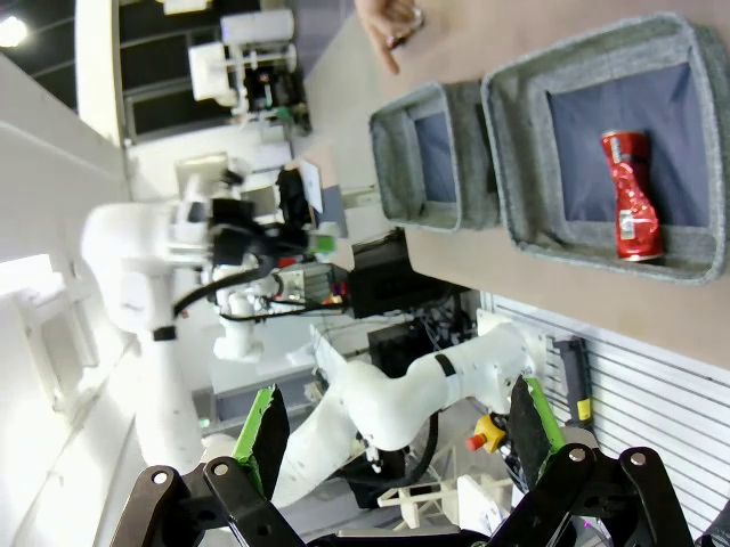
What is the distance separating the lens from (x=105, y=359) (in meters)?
2.999

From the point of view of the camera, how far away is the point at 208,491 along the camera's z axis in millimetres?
97

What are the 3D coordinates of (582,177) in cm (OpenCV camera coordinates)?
(25.8, -12.7, 43.5)

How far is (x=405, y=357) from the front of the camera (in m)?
3.007

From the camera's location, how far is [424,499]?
214.8 centimetres

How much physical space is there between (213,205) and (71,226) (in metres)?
3.278

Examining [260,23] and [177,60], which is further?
[177,60]

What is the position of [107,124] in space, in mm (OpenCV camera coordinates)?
(-3451, -2166, 4633)

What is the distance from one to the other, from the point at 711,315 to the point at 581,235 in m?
0.192

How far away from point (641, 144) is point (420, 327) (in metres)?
2.733

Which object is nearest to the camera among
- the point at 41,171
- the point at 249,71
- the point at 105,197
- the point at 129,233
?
the point at 129,233

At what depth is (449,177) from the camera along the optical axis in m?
0.706

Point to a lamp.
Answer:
(10, 32)

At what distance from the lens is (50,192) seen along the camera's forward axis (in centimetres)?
251.6

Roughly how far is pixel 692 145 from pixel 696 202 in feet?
0.176

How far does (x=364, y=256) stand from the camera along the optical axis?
6.689 feet

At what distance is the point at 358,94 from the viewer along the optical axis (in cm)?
315.8

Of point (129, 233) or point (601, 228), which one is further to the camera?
point (129, 233)
